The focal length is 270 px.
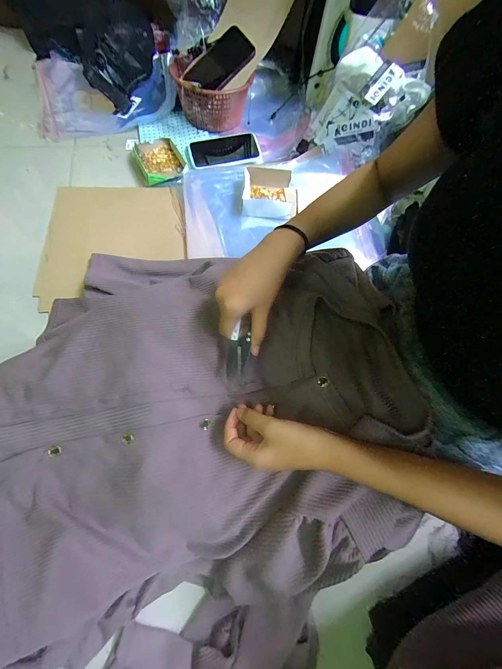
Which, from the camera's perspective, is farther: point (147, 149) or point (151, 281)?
point (147, 149)

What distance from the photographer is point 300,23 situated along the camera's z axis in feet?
2.255

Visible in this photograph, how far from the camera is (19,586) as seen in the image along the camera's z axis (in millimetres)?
264

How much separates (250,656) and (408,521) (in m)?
0.240

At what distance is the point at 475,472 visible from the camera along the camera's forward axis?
0.245 m

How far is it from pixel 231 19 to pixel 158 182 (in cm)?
40.2

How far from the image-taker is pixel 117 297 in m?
0.479

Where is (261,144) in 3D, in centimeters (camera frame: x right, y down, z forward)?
(2.7, -47.4, 68.1)

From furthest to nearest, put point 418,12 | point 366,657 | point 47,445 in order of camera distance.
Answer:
point 418,12, point 366,657, point 47,445

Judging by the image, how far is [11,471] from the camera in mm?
290

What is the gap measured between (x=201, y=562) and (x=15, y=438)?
0.260m

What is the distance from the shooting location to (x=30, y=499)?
0.289m

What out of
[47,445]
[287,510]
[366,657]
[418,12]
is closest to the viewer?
[287,510]

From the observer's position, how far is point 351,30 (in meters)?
0.554

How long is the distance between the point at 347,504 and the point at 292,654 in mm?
232

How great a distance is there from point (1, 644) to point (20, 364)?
0.857ft

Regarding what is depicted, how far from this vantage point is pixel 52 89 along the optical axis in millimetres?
740

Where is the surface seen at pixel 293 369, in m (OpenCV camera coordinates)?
(0.052, 0.042, 0.334)

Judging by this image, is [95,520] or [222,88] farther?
[222,88]

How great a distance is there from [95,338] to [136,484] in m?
0.166

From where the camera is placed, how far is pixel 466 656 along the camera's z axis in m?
0.240

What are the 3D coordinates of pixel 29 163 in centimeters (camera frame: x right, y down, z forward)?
(-49.0, -37.9, 60.5)
